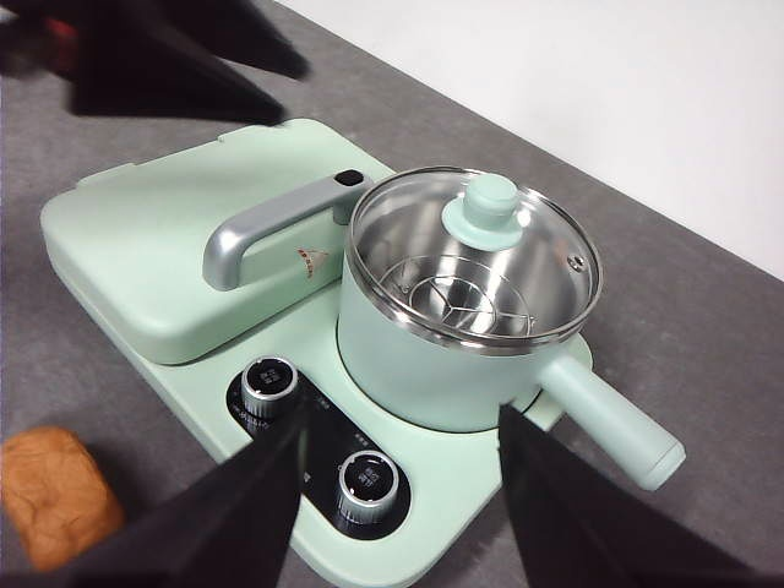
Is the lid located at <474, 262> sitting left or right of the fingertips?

Right.

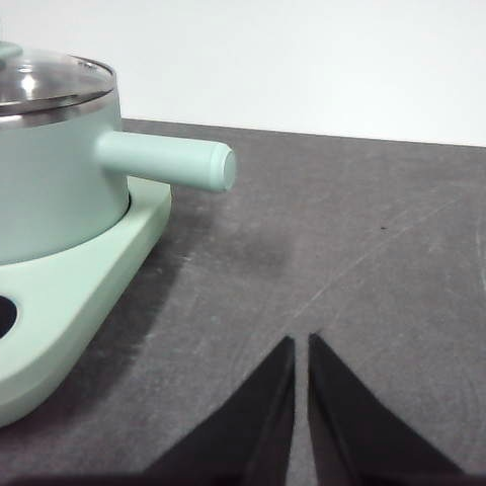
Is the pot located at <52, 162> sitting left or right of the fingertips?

Left.

